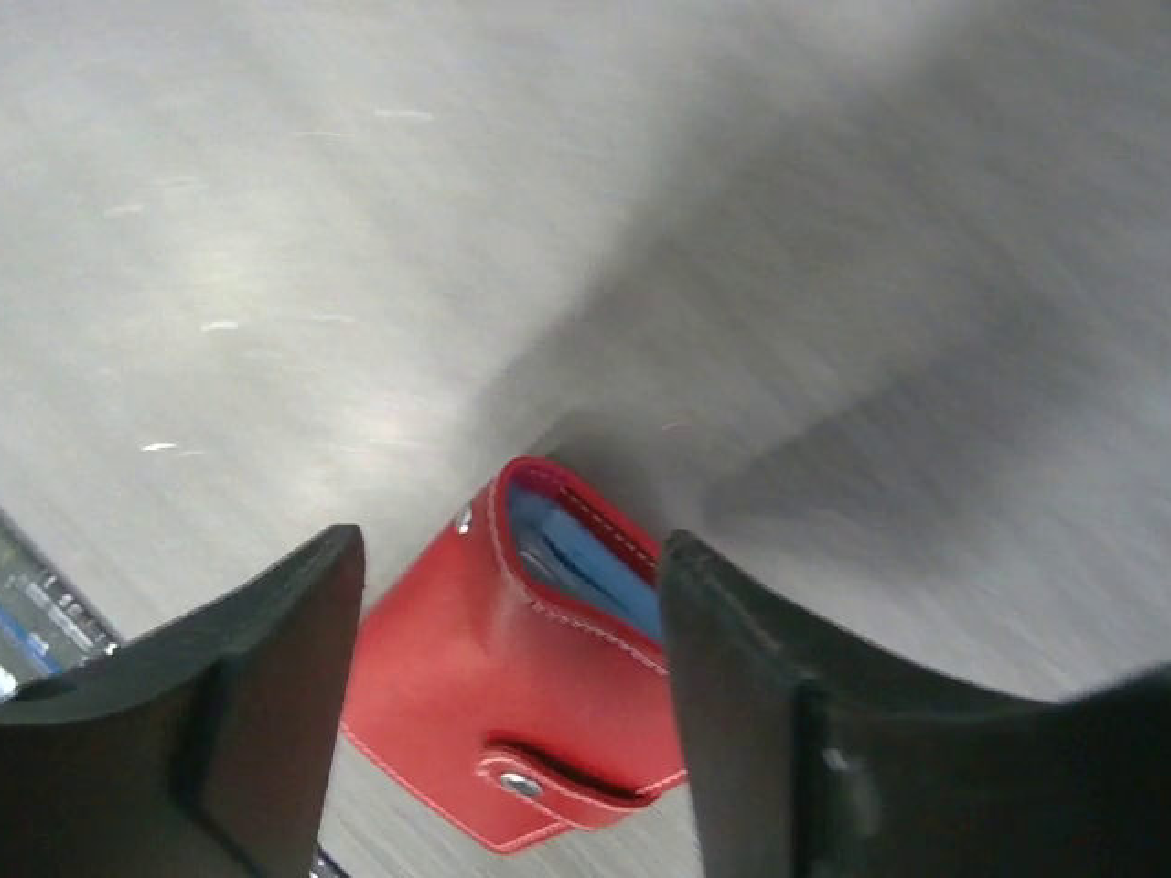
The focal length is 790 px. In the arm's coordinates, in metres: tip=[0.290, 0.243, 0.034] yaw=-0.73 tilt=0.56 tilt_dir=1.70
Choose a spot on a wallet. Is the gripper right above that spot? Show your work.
Wallet: at (505, 712)
Spot straight below the gripper: (505, 544)
Offset right in the picture ≈ 0.001 m
Offset up in the picture ≈ -0.041 m
Picture right, in the arm's axes = (cos(yaw), sin(yaw)) = (cos(-0.73), sin(-0.73)) = (0.745, -0.667)
Picture up, in the arm's axes = (-sin(yaw), cos(yaw)) = (0.667, 0.745)
Move = offset right × picture right + offset up × picture up = 0.001 × (0.745, -0.667) + (-0.041) × (0.667, 0.745) = (-0.027, -0.031) m
New position = tip + move = (0.290, 0.243) + (-0.027, -0.031) = (0.263, 0.212) m
Distance to move = √((-0.027)² + (-0.031)²) = 0.041 m
Lined up (within 0.02 m)? 0.041 ≥ 0.02, so no
